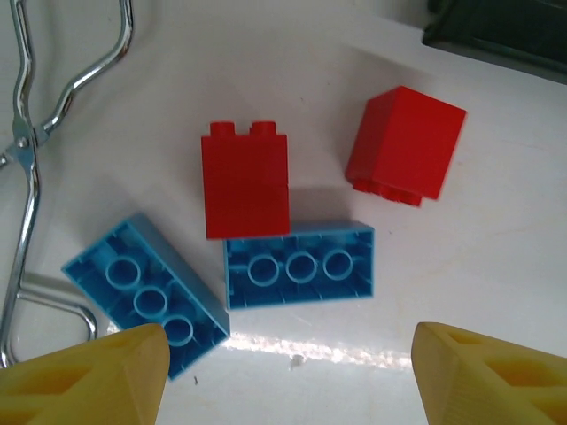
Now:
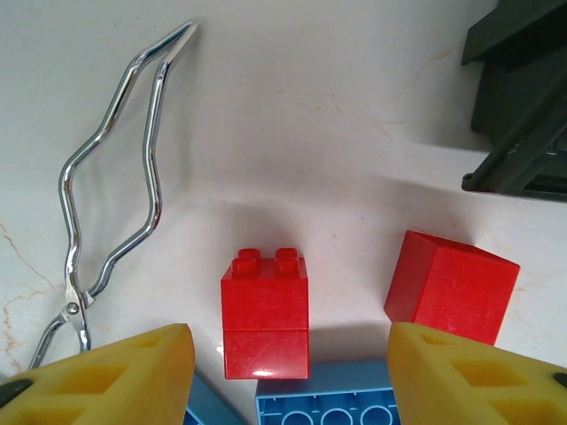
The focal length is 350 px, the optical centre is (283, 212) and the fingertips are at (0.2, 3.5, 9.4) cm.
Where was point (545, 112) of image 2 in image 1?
out of view
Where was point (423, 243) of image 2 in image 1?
[385, 97]
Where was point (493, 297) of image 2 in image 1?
[443, 141]
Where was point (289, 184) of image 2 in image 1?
[261, 44]
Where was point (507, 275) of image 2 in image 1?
[455, 120]
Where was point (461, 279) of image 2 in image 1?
[417, 126]
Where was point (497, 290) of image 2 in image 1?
[446, 135]
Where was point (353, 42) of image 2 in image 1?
out of view
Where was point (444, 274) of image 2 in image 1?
[403, 122]
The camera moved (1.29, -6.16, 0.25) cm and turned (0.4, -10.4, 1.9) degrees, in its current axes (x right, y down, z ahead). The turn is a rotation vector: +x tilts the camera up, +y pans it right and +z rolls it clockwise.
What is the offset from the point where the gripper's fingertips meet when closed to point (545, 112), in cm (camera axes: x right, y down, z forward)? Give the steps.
In image 1: out of view, so can't triangulate
Estimated depth ≈ 9.0 cm
Right of the camera = (x - centre x) · depth / focal length = (545 - 283) · 9.0 / 350 = 6.7 cm
Down from the camera = (y - centre y) · depth / focal length = (112 - 212) · 9.0 / 350 = -2.6 cm
Offset = (right, down, depth) - fingertips = (6.7, -2.6, 9.0) - (0.2, 3.5, 9.4) = (6.5, -6.1, -0.4) cm
Between the fingers? no
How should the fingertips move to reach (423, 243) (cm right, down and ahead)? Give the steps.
In image 1: (385, 97)
Lens distortion: small
Without the rotation = (385, 97) rotated by (-0.4, 10.4, -1.9) degrees = (454, 87)
Shift in y = 87 - 243 = -156 px
Pixels from centre = 87 - 212 = -125 px
Depth = (focal length · move down - pixels from centre · move ahead) / shift = (350 · (-6.16) - (-125) · 0.25) / (-156) = (-2156 - (-31.25)) / (-156) = -2124.75 / (-156) = 13.6 cm
Right of the camera = (x - centre x) · depth / focal length = (423 - 283) · 13.6 / 350 = 5.4 cm
Down from the camera = (y - centre y) · depth / focal length = (243 - 212) · 13.6 / 350 = 1.2 cm
Offset = (right, down, depth) - fingertips = (5.4, 1.2, 13.6) - (0.2, 3.5, 9.4) = (5.2, -2.3, 4.2) cm
Between the fingers? no
